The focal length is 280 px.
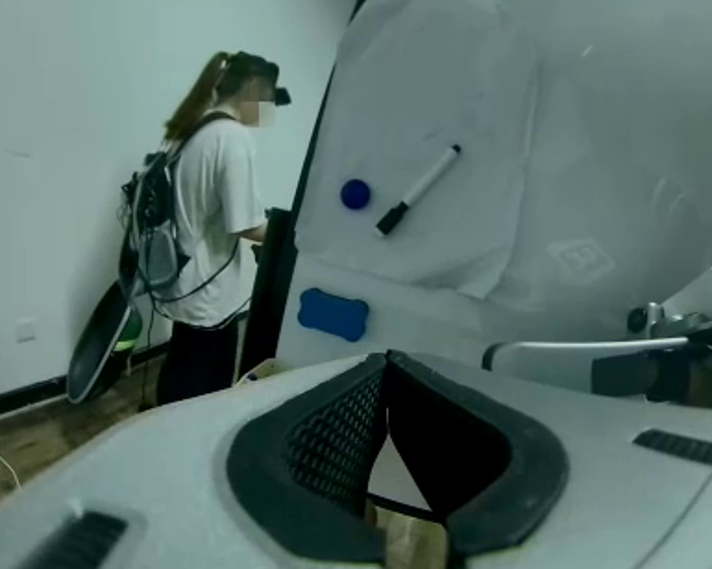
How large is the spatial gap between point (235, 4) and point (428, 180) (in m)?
1.76

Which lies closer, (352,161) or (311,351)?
(352,161)

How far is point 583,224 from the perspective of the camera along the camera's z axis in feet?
0.69

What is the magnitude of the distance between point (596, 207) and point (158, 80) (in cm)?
158.7

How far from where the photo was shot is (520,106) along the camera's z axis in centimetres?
19.6

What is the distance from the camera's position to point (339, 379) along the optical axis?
0.10m

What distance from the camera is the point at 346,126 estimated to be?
0.830 ft

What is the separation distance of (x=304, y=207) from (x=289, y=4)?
2085 millimetres

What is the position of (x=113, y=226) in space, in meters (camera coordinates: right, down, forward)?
(-1.118, -0.206, 1.057)

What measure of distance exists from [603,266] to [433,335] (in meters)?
0.18

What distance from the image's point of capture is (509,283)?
0.24 meters

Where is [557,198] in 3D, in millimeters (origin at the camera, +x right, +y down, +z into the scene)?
(186, -71, 212)

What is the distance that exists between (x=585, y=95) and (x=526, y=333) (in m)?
0.24

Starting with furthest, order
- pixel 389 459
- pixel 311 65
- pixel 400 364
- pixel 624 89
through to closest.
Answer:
1. pixel 311 65
2. pixel 389 459
3. pixel 624 89
4. pixel 400 364

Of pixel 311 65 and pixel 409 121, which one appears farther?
pixel 311 65

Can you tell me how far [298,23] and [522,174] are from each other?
2.20 meters

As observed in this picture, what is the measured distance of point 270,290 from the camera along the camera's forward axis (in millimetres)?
310

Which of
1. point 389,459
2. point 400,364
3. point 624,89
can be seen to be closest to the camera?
point 400,364

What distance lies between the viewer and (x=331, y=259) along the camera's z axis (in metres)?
0.28

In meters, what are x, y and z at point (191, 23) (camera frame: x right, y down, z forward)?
(-0.840, -1.197, 0.868)

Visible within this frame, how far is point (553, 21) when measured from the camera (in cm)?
16.7

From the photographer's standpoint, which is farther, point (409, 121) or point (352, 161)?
point (352, 161)

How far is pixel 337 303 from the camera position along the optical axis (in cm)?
28.3
